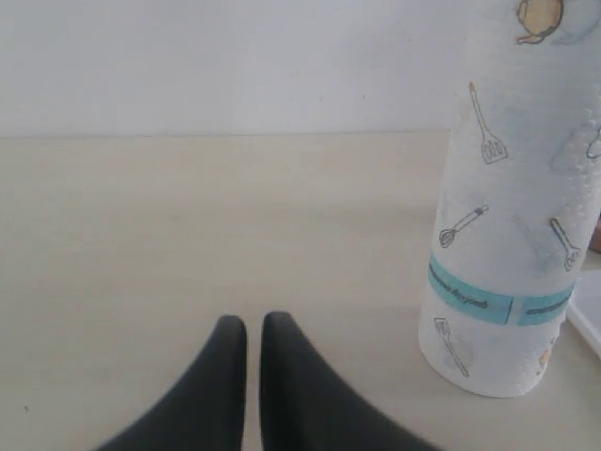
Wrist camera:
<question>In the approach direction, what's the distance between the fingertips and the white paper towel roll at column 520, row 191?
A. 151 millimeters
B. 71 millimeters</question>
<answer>A</answer>
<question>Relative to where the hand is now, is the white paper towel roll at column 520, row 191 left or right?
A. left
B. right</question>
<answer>B</answer>
